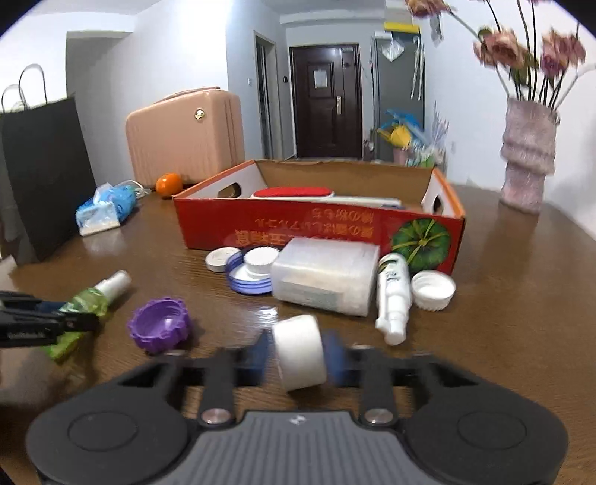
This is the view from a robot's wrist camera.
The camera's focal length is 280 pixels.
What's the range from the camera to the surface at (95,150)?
297.0 centimetres
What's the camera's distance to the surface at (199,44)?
205.0 centimetres
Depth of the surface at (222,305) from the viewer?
24.7 centimetres
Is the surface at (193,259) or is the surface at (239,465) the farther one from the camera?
the surface at (193,259)
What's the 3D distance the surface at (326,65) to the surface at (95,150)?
388.1 centimetres
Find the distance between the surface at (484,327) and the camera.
19.7 centimetres
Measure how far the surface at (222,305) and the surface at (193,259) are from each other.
10.8 centimetres
